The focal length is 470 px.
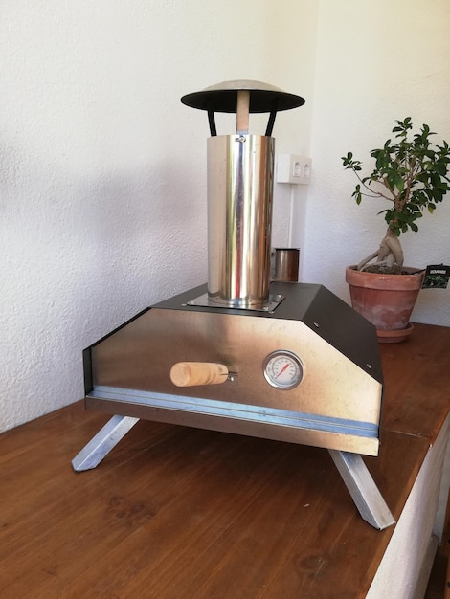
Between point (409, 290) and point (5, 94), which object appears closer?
point (5, 94)

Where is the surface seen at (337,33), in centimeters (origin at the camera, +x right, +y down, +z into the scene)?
(34, -80, 143)

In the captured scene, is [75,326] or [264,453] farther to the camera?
[75,326]

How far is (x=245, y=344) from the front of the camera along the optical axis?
1.82ft

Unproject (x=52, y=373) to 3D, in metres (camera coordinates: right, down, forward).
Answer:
(-0.28, 0.12, 0.78)

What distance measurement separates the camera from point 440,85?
1.30m

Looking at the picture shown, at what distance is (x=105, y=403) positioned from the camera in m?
0.61

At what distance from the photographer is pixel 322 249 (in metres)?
1.55

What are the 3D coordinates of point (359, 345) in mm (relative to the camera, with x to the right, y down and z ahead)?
(174, 60, 614)

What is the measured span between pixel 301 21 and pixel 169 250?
843mm

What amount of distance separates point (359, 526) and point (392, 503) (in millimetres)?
61

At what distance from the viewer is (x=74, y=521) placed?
1.71 ft

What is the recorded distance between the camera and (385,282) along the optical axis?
1146 millimetres

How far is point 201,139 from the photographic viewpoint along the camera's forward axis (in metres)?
1.04

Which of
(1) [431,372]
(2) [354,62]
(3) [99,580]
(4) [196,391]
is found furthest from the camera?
(2) [354,62]

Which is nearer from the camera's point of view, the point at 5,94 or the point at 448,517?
the point at 5,94

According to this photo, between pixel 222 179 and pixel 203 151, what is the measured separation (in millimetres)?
490

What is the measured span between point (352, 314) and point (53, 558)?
0.52 metres

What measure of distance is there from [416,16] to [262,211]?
1.07m

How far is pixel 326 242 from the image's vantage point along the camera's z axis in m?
1.54

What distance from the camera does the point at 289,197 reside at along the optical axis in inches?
57.3

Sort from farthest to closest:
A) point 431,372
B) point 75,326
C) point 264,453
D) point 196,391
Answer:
point 431,372 > point 75,326 > point 264,453 > point 196,391

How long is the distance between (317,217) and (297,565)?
1218mm
